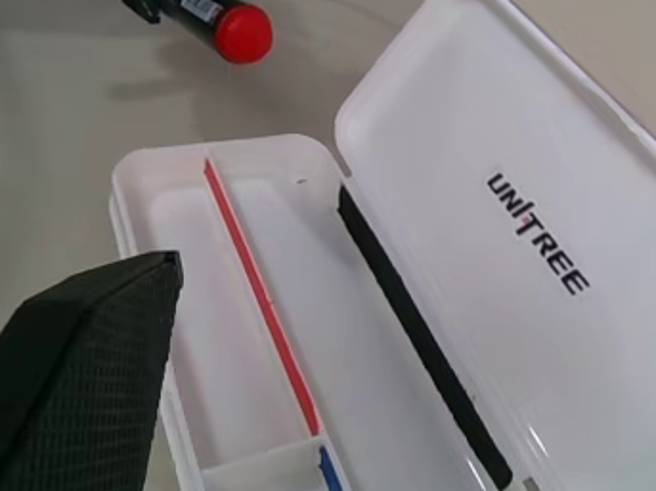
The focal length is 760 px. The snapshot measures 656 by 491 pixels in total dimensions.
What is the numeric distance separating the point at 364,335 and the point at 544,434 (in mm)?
77

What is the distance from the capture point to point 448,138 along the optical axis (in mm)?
284

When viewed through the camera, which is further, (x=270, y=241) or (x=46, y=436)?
(x=270, y=241)

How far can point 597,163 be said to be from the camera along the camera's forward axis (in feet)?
0.757

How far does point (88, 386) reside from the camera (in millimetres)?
73

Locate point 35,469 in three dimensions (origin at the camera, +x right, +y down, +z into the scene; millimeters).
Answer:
(-23, 18, 63)

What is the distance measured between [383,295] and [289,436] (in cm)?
7.1

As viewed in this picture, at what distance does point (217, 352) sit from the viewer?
10.62 inches

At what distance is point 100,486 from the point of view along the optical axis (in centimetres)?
7.6

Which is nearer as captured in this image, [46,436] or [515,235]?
[46,436]

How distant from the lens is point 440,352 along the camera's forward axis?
0.264 m

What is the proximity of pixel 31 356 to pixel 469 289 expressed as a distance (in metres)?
0.208

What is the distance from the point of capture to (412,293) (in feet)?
0.922

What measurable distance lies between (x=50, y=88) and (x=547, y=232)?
0.837 feet

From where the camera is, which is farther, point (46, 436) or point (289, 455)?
point (289, 455)

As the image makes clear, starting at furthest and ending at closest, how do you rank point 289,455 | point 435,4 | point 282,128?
point 282,128 → point 435,4 → point 289,455

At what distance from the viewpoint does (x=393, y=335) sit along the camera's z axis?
11.09 inches

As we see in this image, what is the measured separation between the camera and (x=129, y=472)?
0.276 feet

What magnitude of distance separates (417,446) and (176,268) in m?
0.165

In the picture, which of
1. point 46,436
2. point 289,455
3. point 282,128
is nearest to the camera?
point 46,436

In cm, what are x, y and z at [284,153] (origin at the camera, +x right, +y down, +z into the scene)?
(-1.8, -3.9, 32.4)

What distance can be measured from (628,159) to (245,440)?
0.148 m

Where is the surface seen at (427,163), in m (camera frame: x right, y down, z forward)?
(0.039, -0.032, 0.290)
